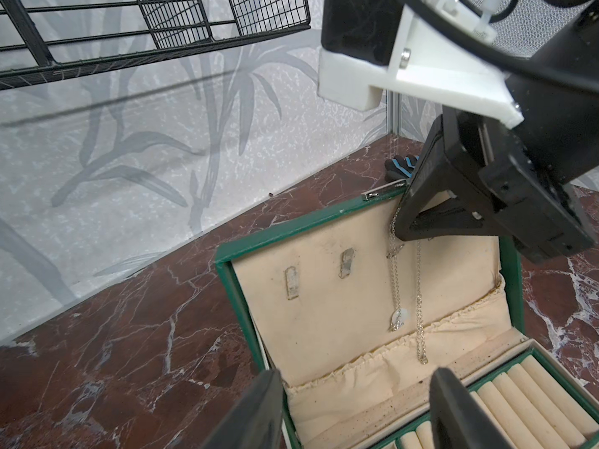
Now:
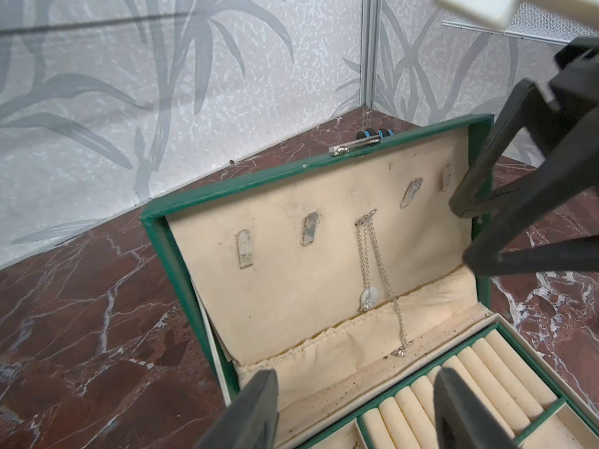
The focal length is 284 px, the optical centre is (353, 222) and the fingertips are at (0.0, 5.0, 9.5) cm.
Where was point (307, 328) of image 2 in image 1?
[346, 353]
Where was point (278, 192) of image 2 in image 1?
[319, 232]
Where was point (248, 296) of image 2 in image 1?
[295, 324]
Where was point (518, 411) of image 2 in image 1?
[557, 440]
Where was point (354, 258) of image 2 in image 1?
[386, 287]
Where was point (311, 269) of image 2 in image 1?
[348, 298]
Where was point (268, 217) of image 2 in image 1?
[311, 255]
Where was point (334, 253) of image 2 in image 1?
[368, 284]
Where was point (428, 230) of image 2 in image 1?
[456, 259]
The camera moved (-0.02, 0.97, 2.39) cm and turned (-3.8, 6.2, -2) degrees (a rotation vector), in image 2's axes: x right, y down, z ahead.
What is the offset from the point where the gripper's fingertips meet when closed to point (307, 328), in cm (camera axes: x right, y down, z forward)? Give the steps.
In image 1: (346, 353)
Lens distortion: small
Corrected for the turn = (346, 353) rotated by (3.8, -6.2, 2) degrees = (311, 331)
Disparity in x = 311 - 307 = 4 px, too small to triangulate
Depth ≈ 20.8 cm
Right of the camera ≈ -3.4 cm
Down from the camera ≈ 7.3 cm
From the fingertips = (right, down, depth) - fingertips = (-3.4, 7.3, 20.8) - (0.0, 5.0, 9.5) = (-3.4, 2.3, 11.3) cm
Between the fingers? no
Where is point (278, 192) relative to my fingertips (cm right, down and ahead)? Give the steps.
In image 1: (319, 232)
Lens distortion: small, but non-square pixels can throw off triangulation
Depth ≈ 17.2 cm
Right of the camera = (x - centre x) * depth / focal length = (278 - 353) * 17.2 / 284 = -4.5 cm
Down from the camera = (y - centre y) * depth / focal length = (192 - 222) * 17.2 / 284 = -1.8 cm
From the fingertips = (right, down, depth) - fingertips = (-4.5, -1.8, 17.2) - (0.0, 5.0, 9.5) = (-4.5, -6.8, 7.7) cm
Between the fingers? no
